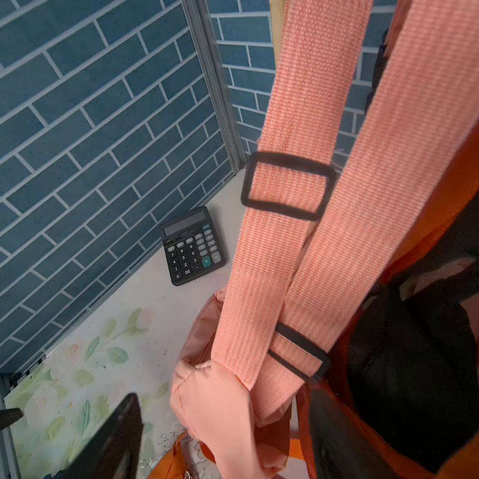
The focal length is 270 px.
Q1. Would moving the gripper 8 centimetres in its pointing direction leave it still before the strap located at x=459, y=42? Answer yes or no.
A1. no

Q2. how much do we shift the wrist sideways to center the fingers on the strap located at x=459, y=42
[centimeters] Use signs: + is right.
A2. 8.3

Q3. need the TCP aimed at the strap located at x=459, y=42, camera frame up or down?
A3. up

